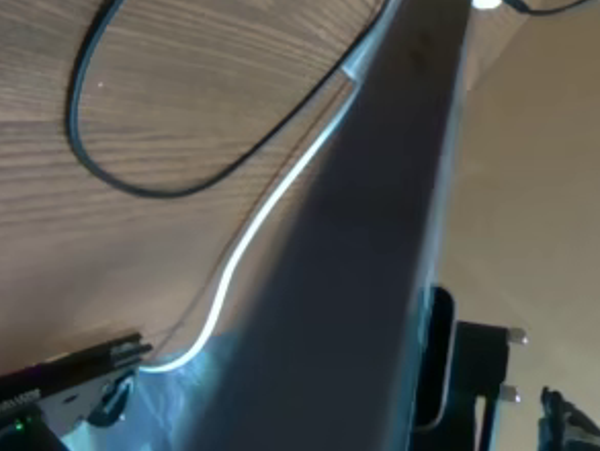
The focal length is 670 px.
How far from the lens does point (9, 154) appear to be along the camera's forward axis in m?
0.332

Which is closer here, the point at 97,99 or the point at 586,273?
the point at 97,99

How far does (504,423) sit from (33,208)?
716mm

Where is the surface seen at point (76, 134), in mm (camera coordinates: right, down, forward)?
(-106, -45, 350)

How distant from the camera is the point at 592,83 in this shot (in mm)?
804

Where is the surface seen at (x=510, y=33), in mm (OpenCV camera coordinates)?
(270, -247, 816)

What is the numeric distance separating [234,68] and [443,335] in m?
0.265

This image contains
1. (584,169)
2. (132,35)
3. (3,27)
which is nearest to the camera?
(3,27)

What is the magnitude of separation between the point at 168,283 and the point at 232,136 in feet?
0.531

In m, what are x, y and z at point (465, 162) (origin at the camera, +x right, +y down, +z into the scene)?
(0.226, -0.085, 0.883)

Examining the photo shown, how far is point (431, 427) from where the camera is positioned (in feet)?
0.602

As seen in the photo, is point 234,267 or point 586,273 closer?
point 234,267

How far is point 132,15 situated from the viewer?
1.050ft

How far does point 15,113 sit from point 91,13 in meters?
0.055

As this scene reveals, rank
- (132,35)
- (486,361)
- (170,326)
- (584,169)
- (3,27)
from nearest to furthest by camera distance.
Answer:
(486,361)
(3,27)
(132,35)
(170,326)
(584,169)

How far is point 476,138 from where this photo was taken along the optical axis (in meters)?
0.875

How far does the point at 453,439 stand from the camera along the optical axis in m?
0.187

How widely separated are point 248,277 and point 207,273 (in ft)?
0.312

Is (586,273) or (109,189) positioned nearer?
(109,189)

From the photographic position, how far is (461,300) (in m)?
0.899

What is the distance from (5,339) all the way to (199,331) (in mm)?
267

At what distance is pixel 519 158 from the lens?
85.2cm

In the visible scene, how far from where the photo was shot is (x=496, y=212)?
870 millimetres
